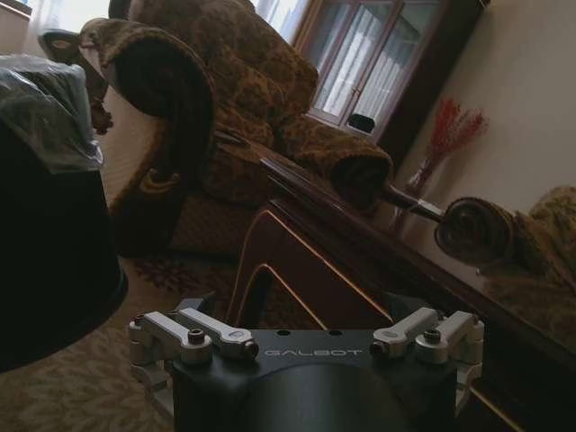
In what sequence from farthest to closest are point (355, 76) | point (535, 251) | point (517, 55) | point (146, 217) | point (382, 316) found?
point (355, 76), point (517, 55), point (535, 251), point (146, 217), point (382, 316)

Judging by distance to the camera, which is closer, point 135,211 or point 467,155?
point 135,211

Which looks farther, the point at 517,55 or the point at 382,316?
the point at 517,55

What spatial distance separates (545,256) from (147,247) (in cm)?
154.5

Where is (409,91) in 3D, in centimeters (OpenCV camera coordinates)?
(94.6, -95.7, 262.0)

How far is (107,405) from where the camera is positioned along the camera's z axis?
631mm

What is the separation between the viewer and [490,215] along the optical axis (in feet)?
5.044

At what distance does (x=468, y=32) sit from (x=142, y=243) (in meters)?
2.835

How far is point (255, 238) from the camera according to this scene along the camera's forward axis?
76.8cm

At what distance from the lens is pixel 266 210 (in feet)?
2.457

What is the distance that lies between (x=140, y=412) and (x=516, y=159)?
255.9cm

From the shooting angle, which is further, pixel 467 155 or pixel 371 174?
pixel 467 155

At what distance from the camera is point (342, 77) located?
3176 millimetres

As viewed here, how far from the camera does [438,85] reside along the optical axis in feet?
9.016

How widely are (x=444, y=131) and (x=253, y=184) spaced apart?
1.896 m

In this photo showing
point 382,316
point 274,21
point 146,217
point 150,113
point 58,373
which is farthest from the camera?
point 274,21

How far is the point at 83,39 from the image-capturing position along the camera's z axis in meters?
1.168

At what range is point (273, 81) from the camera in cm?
170.9

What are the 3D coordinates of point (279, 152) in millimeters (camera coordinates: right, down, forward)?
(-21, -329, 1747)

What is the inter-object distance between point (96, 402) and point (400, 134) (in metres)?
2.676

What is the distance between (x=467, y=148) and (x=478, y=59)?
27.24 inches

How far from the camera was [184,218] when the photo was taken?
1.164 m

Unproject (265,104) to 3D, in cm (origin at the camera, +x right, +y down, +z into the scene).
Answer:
(-8.2, -53.1, 163.3)
